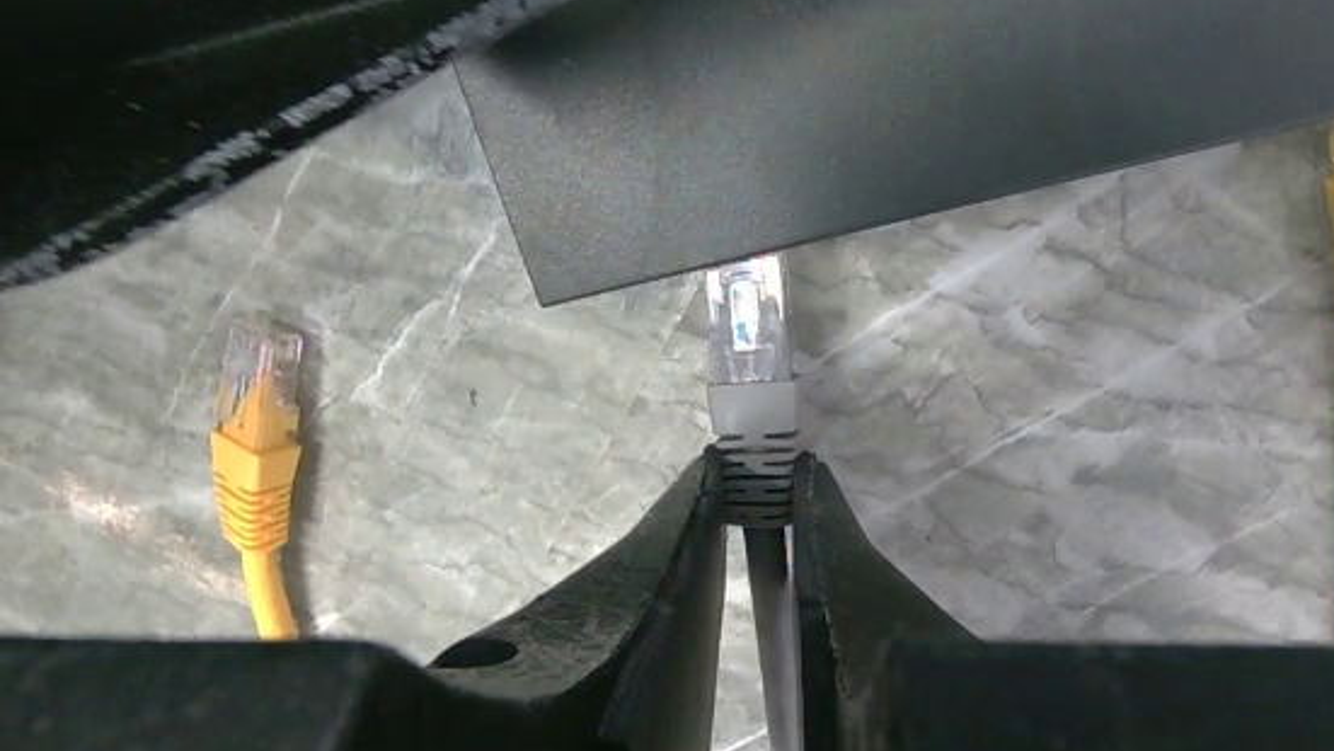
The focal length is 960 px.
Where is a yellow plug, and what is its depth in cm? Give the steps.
Pixel: (255, 451)
Opposite edges: (213, 480), (293, 481)
Apparent size = √((293 - 213)² + (481 - 480)²) = 80 px
Real size ≈ 1.4 cm
Distance = focal length · real size / apparent size = 960 · 1.4 / 80 = 16.8 cm
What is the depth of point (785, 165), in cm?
12.2
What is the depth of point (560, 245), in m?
0.130
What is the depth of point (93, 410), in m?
0.183
